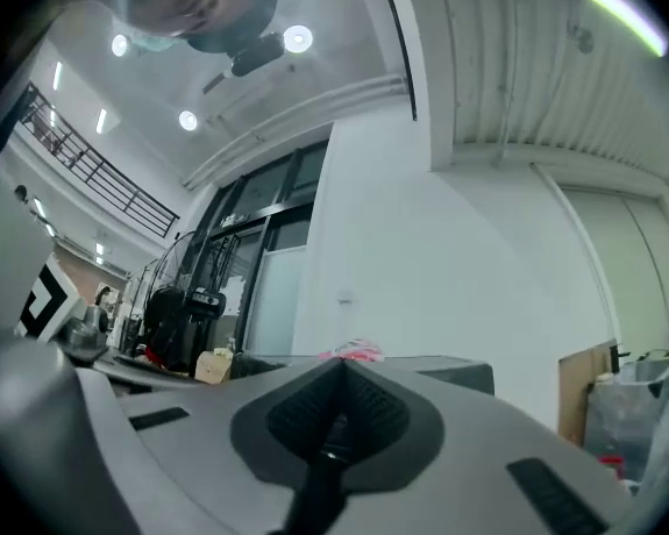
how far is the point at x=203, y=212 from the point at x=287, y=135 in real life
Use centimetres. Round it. 269 centimetres
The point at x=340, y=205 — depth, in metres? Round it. 1.57 metres
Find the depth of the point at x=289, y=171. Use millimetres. 2875 millimetres
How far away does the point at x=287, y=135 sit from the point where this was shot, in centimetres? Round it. 309 centimetres
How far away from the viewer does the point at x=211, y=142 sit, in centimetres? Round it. 331 centimetres
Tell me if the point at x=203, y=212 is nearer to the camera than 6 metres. yes
